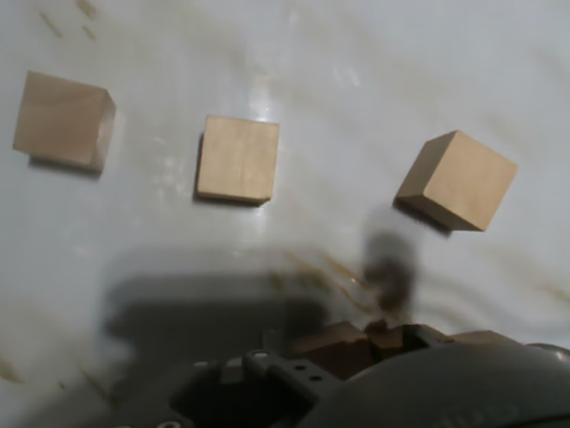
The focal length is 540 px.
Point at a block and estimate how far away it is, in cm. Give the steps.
Position in the image: (461, 174)
Edge pixels: (417, 159), (499, 205)
Size in pixels = √((499 - 417)² + (205 - 159)²) = 94 px
True size ≈ 3.8 cm
Distance = focal length · true size / size in pixels = 540 · 3.8 / 94 = 21.8 cm
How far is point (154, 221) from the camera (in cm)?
23.3
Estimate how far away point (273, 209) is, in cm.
23.8
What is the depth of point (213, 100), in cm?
23.6
